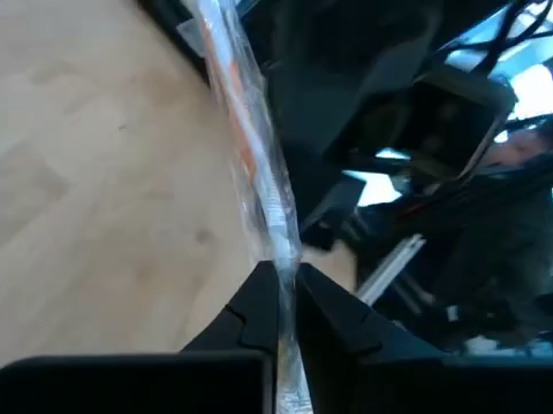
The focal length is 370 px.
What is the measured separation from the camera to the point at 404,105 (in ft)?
0.658

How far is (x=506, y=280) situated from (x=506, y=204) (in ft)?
0.622

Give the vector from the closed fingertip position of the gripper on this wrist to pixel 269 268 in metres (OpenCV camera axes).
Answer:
(-0.005, -0.004, -0.009)

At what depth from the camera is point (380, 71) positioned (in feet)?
0.494

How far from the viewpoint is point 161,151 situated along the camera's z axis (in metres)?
0.375

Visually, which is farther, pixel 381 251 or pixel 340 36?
pixel 381 251

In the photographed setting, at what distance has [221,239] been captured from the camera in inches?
15.22

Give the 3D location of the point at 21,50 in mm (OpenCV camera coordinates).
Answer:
(-213, -131, 296)

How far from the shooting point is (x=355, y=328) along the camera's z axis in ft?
0.222

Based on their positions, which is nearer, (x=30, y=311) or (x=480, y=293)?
(x=30, y=311)

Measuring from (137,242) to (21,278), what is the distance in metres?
0.094

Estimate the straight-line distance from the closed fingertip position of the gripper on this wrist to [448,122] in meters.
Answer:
0.132

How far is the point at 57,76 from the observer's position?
1.028 ft

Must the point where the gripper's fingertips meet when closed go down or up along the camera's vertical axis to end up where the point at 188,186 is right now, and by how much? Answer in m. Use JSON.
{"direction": "up", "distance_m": 0.041}

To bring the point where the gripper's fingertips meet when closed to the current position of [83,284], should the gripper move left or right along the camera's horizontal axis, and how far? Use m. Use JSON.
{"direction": "left", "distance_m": 0.138}

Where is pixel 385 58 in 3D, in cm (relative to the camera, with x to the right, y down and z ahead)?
(4.1, -5.7, 14.6)

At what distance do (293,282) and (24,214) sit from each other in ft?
0.752

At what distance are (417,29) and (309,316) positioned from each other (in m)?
0.118

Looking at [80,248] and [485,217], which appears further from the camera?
[485,217]

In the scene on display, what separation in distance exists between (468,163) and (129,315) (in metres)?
0.241

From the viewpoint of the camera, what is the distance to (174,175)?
1.229 feet

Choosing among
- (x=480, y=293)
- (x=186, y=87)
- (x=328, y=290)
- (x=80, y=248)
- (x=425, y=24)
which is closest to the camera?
(x=328, y=290)

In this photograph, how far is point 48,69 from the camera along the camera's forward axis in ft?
1.017

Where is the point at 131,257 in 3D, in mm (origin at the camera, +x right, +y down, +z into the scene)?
(-117, 40, 293)

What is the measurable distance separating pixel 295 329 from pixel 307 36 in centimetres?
10.9

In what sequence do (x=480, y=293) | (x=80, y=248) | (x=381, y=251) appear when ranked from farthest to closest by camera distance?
(x=480, y=293) > (x=381, y=251) > (x=80, y=248)

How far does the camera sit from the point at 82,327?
23.8 centimetres
